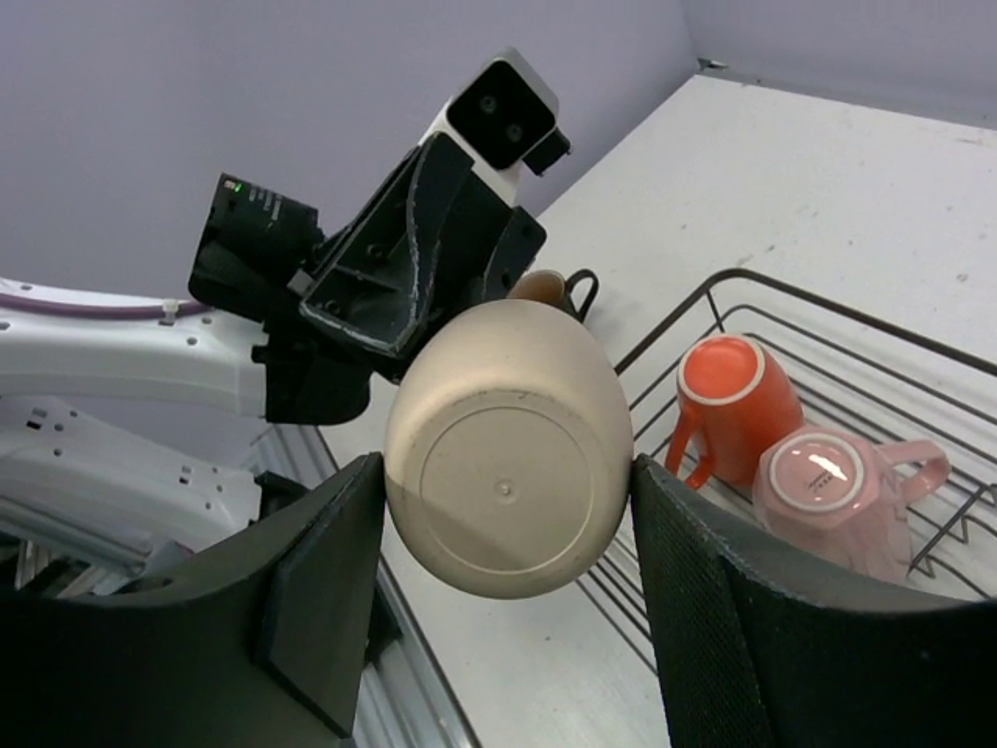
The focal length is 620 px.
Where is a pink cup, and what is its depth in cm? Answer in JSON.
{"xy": [832, 497], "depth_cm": 32.1}
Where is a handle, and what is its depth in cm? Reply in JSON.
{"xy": [929, 479], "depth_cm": 38.5}
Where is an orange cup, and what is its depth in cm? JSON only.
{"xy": [739, 404], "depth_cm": 39.1}
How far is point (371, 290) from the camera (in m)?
0.251
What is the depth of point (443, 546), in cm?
13.3
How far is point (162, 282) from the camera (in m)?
0.672
